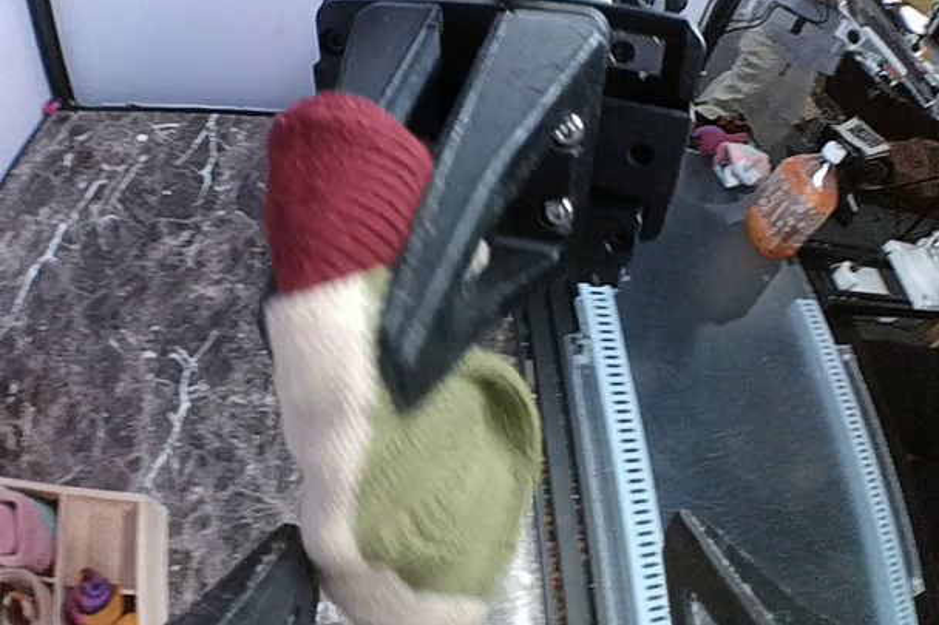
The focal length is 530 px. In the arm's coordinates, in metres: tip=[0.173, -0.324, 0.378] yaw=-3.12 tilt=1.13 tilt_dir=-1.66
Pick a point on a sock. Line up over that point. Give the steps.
Sock: pixel (417, 499)
Spot straight below the gripper: (494, 551)
Offset right in the image ≈ -0.017 m
Offset up in the image ≈ 0.004 m
Image right, in the arm's axes = (cos(yaw), sin(yaw)) = (cos(-3.12), sin(-3.12)) = (-1.000, -0.022)
Image up, in the arm's axes = (-sin(yaw), cos(yaw)) = (0.022, -1.000)
Move = offset right × image right + offset up × image up = -0.017 × (-1.000, -0.022) + 0.004 × (0.022, -1.000) = (0.017, -0.004) m
New position = tip + move = (0.173, -0.324) + (0.017, -0.004) = (0.190, -0.328) m
Distance to move = √(0.017² + (-0.004)²) = 0.017 m
Already lined up (within 0.02 m)? 0.017 < 0.02, so yes
